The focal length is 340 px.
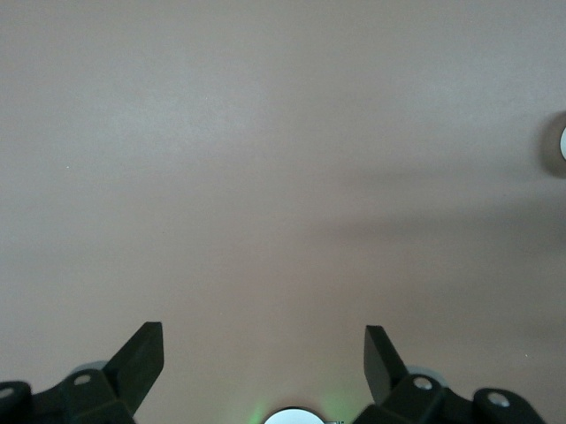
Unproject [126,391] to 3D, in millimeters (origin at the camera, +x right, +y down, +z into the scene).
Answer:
(-56, 61, 118)

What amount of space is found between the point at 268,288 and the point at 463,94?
19.42 inches

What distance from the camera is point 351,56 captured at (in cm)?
57.7

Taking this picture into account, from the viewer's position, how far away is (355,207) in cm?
62.6

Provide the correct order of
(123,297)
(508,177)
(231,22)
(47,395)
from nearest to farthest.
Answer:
(47,395) → (231,22) → (508,177) → (123,297)

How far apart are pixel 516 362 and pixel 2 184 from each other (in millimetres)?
1046

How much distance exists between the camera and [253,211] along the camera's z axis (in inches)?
24.82

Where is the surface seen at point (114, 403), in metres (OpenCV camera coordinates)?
(-0.045, 0.049, 0.089)

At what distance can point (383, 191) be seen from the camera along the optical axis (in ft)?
2.035

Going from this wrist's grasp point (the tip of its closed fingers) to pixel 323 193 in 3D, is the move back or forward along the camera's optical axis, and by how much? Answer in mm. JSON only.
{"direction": "forward", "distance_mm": 458}

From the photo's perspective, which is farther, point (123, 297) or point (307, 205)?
point (123, 297)

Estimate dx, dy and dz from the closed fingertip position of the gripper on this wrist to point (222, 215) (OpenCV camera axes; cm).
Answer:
(-10.7, -6.2, 46.9)

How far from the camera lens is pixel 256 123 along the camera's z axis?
1.970 ft

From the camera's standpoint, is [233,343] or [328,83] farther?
[233,343]

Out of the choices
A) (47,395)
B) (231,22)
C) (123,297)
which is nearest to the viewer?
(47,395)

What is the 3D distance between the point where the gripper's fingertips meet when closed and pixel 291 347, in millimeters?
557

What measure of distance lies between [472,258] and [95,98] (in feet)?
2.443

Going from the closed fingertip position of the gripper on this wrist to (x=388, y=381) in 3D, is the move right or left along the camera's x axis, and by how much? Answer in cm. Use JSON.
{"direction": "right", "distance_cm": 4.5}

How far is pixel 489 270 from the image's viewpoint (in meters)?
0.644

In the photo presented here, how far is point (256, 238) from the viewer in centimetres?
64.0

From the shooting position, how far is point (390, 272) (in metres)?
0.649

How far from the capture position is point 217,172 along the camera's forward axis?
61.8 centimetres

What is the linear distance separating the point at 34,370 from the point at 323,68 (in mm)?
825

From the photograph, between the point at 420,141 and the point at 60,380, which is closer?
the point at 420,141

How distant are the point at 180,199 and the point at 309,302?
312 mm

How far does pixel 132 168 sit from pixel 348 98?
0.406 metres

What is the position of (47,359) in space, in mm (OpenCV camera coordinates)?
(-489, 296, 697)
